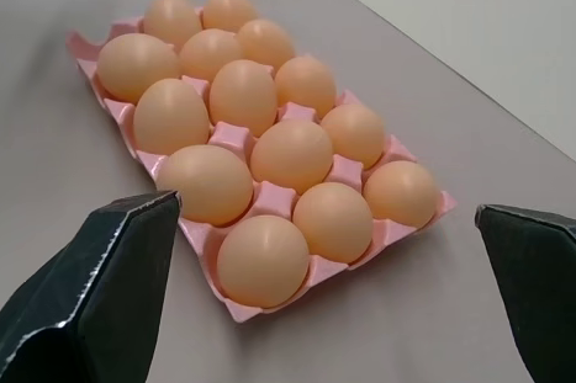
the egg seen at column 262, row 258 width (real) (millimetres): 39
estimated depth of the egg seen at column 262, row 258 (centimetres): 20.5
